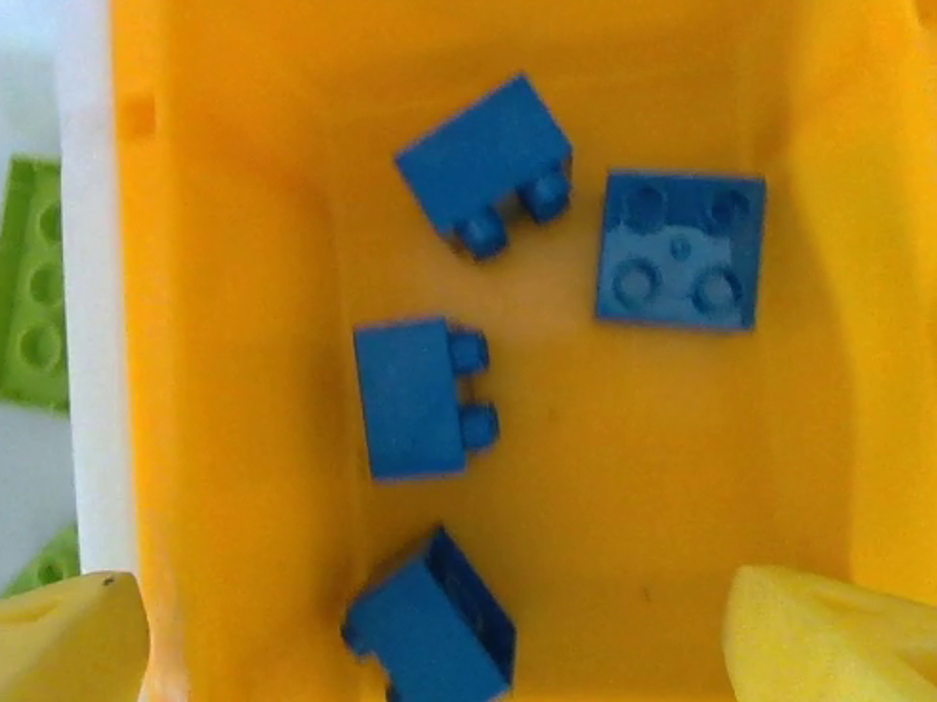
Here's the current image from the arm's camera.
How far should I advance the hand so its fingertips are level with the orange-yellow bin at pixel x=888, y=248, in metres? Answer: 0.031 m
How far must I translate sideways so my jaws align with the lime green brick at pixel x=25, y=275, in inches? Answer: 4.1 in left
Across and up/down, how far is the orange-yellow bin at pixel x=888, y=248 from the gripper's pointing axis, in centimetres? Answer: 6.4 cm right / 3.6 cm up
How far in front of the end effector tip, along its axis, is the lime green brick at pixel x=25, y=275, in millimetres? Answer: 111 mm
